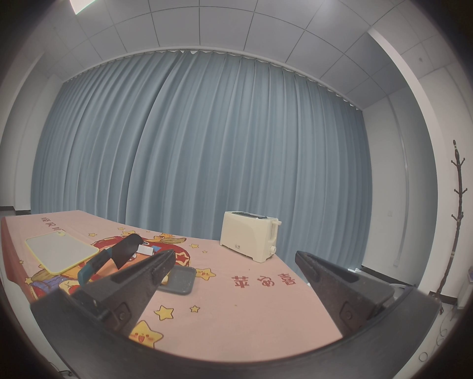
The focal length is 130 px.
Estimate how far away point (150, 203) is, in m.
1.004
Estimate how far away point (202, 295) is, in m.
0.230
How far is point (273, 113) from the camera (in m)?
1.203
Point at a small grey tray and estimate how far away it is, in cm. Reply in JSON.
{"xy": [181, 278], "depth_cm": 26.7}
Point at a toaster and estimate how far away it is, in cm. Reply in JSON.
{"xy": [250, 235], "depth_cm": 45.9}
